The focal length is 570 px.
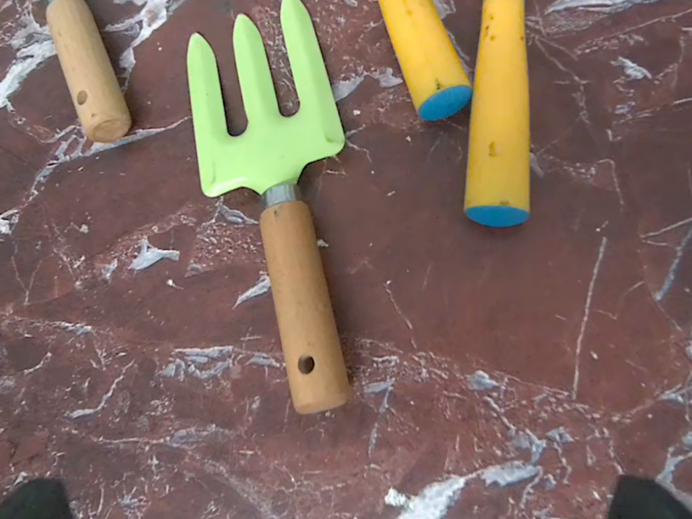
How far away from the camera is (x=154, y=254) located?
279mm

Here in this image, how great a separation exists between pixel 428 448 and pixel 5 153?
10.24 inches

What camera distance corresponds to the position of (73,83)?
10.85 inches

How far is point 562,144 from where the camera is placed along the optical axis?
0.247m

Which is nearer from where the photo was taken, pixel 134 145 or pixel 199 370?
pixel 199 370

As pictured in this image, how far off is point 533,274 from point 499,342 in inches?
1.17

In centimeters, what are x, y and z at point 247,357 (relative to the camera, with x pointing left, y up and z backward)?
(4.4, -3.9, -26.2)

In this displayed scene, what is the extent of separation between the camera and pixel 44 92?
1.007ft

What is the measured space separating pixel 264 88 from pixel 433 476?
17.7 centimetres

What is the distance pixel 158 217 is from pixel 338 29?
125 mm

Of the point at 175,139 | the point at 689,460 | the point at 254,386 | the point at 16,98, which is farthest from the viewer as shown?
the point at 16,98

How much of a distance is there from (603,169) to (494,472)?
4.85 inches

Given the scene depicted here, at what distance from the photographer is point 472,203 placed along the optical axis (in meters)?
0.230

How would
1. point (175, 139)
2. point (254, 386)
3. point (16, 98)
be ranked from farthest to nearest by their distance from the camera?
1. point (16, 98)
2. point (175, 139)
3. point (254, 386)

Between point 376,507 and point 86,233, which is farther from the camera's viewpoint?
point 86,233

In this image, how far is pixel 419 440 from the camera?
24.2cm

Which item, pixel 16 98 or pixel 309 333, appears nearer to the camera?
pixel 309 333

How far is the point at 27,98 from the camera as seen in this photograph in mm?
309

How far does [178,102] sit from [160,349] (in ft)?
0.379

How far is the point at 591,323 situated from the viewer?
0.235m

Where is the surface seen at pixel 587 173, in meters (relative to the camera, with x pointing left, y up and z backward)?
(-0.102, 0.035, -0.243)

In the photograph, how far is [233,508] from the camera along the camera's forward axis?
0.832 ft

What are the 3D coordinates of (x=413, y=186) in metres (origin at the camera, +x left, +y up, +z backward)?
(-0.030, 0.032, -0.258)
